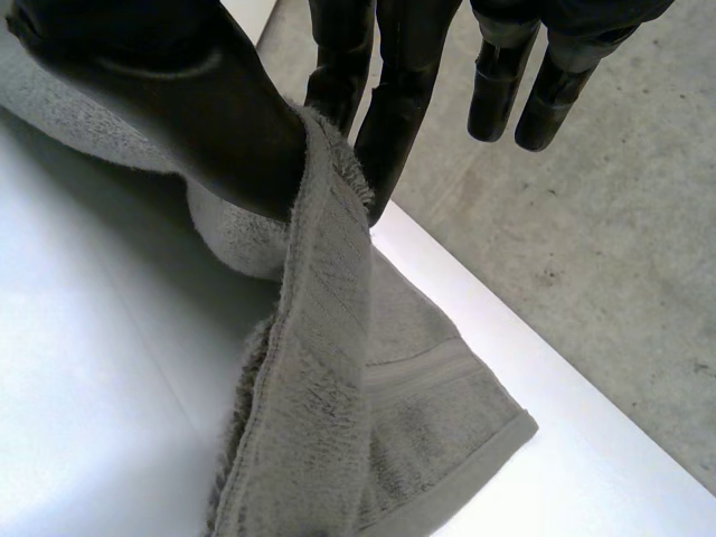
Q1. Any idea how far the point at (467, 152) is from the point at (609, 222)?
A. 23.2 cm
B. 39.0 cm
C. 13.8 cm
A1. A. 23.2 cm

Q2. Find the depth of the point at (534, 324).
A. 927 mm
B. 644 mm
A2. B. 644 mm

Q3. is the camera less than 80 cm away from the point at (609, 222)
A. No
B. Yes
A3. B. Yes

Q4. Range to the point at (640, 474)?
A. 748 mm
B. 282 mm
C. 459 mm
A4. C. 459 mm

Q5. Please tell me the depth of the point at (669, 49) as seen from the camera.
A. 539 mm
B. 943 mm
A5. A. 539 mm

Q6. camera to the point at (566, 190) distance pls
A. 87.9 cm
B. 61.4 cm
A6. B. 61.4 cm

